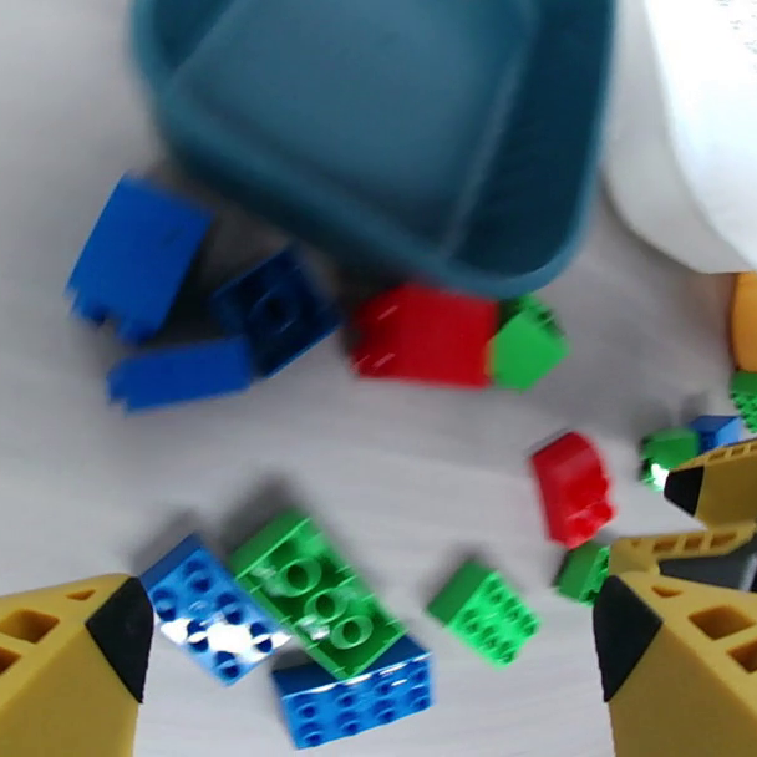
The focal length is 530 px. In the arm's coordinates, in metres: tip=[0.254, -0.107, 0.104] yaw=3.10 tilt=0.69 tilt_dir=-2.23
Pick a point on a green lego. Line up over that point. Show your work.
Green lego: pixel (285, 565)
Spot straight below the gripper: (238, 520)
Gap right in the picture ≈ 0.010 m
Gap up in the picture ≈ -0.012 m
Picture right, in the arm's axes = (cos(yaw), sin(yaw)) = (cos(3.10), sin(3.10)) = (-0.999, 0.042)
Picture up, in the arm's axes = (-sin(yaw), cos(yaw)) = (-0.042, -0.999)
Move = gap right * picture right + gap up * picture up = 0.010 * (-0.999, 0.042) + (-0.012) * (-0.042, -0.999) = (-0.009, 0.012) m
Target = tip + move = (0.254, -0.107) + (-0.009, 0.012) = (0.245, -0.095) m
Distance to move = sqrt((-0.009)^2 + 0.012^2) = 0.015 m
Lined up before moving (within 0.02 m)? 0.015 < 0.02, so yes
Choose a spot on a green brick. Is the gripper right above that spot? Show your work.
Green brick: pixel (476, 605)
Spot straight below the gripper: (238, 520)
Gap right in the picture ≈ 0.093 m
Gap up in the picture ≈ -0.043 m
Picture right, in the arm's axes = (cos(yaw), sin(yaw)) = (cos(3.10), sin(3.10)) = (-0.999, 0.042)
Picture up, in the arm's axes = (-sin(yaw), cos(yaw)) = (-0.042, -0.999)
Move = gap right * picture right + gap up * picture up = 0.093 * (-0.999, 0.042) + (-0.043) * (-0.042, -0.999) = (-0.091, 0.047) m
Target = tip + move = (0.254, -0.107) + (-0.091, 0.047) = (0.163, -0.060) m
Distance to move = sqrt((-0.091)^2 + 0.047^2) = 0.102 m
Lined up (within 0.02 m)? 0.102 >= 0.02, so no
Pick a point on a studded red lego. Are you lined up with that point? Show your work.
Studded red lego: pixel (569, 468)
Spot straight below the gripper: (238, 520)
Gap right in the picture ≈ 0.147 m
Gap up in the picture ≈ 0.012 m
Picture right, in the arm's axes = (cos(yaw), sin(yaw)) = (cos(3.10), sin(3.10)) = (-0.999, 0.042)
Picture up, in the arm's axes = (-sin(yaw), cos(yaw)) = (-0.042, -0.999)
Move = gap right * picture right + gap up * picture up = 0.147 * (-0.999, 0.042) + 0.012 * (-0.042, -0.999) = (-0.147, -0.006) m
Target = tip + move = (0.254, -0.107) + (-0.147, -0.006) = (0.107, -0.113) m
Distance to move = sqrt((-0.147)^2 + (-0.006)^2) = 0.147 m
Lined up (within 0.02 m)? 0.147 >= 0.02, so no
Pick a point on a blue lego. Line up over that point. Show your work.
Blue lego: pixel (203, 610)
Spot straight below the gripper: (238, 520)
Gap right in the picture ≈ -0.018 m
Gap up in the picture ≈ -0.027 m
Picture right, in the arm's axes = (cos(yaw), sin(yaw)) = (cos(3.10), sin(3.10)) = (-0.999, 0.042)
Picture up, in the arm's axes = (-sin(yaw), cos(yaw)) = (-0.042, -0.999)
Move = gap right * picture right + gap up * picture up = -0.018 * (-0.999, 0.042) + (-0.027) * (-0.042, -0.999) = (0.019, 0.026) m
Target = tip + move = (0.254, -0.107) + (0.019, 0.026) = (0.273, -0.081) m
Distance to move = sqrt(0.019^2 + 0.026^2) = 0.032 m
Lined up before moving (within 0.02 m)? 0.032 >= 0.02, so no
